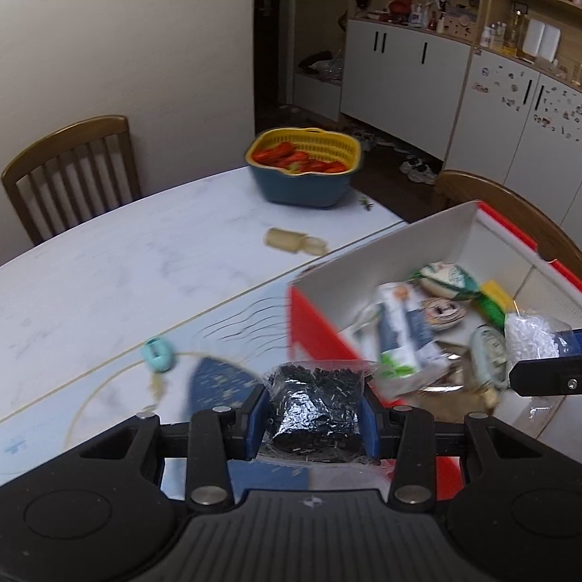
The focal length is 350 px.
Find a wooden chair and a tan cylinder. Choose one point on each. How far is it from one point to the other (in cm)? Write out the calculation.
Wooden chair: pixel (69, 172), depth ~ 87.4 cm
Tan cylinder: pixel (290, 240), depth ~ 45.8 cm
Offset in the image plane ~ 84.9 cm
Depth offset = 87.4 - 45.8 = 41.6 cm
Distance = sqrt(offset in the image plane**2 + depth offset**2) = sqrt(84.9**2 + 41.6**2) = 94.5 cm
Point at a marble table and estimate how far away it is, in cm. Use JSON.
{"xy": [83, 288], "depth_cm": 40.1}
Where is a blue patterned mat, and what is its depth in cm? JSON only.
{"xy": [218, 385], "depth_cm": 33.1}
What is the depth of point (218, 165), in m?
1.306
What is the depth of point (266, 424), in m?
0.125
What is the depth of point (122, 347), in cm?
35.0
